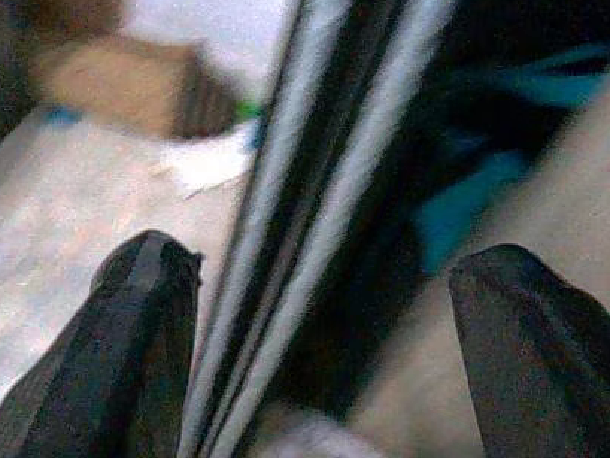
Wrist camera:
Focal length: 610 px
Taking the spot at (x=133, y=243) as the reference, how far behind it is the spot at (x=215, y=363) in depth? My estimate is 32.4cm.
For this image, is the camera closer to the spot at (x=525, y=394) or not, when compared with the spot at (x=123, y=132)? Yes.
Identify whichever of the spot at (x=264, y=393) and the spot at (x=533, y=409) lies farther from the camera. The spot at (x=264, y=393) is further away.
Can you estimate how far the spot at (x=603, y=337) is from the spot at (x=215, y=363)? About 36.8cm.
Now find how far the spot at (x=525, y=394) is from the spot at (x=533, y=409). My estimate is 0.3cm.
How far is the spot at (x=133, y=243) away from the spot at (x=264, y=393)? That's roughly 31.7cm.
For this image, is the spot at (x=603, y=337) less than 3.7cm away from the camera? No.
